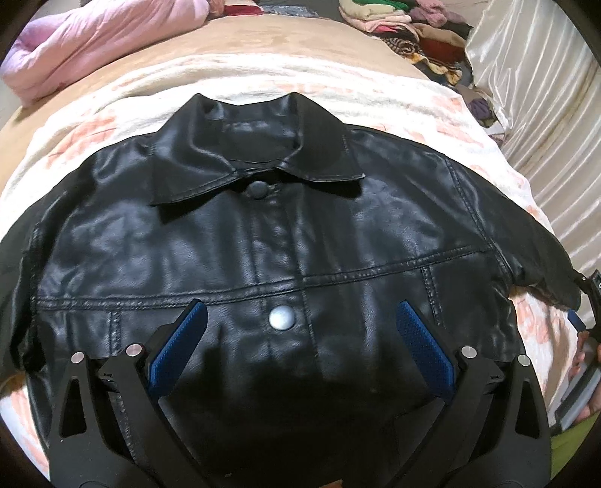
Between pixel (353, 137) and pixel (233, 181), which is at greater depth?
pixel (353, 137)

Compute the depth difference, pixel (348, 251) minus pixel (318, 331). Measure in inches.
1.2

Hey, which is nearer the camera, pixel (177, 312) or pixel (160, 335)?
pixel (160, 335)

How far does the camera sit from pixel (464, 295) (inches)?
5.9

What distance is there between pixel (353, 137) and pixel (160, 335) (inches)?
9.3

Kindly provide the distance between pixel (318, 331) and pixel (233, 181). Measure in inches.
4.6

Say how far pixel (464, 295) is from pixel (348, 251). Measure in inches.
4.2

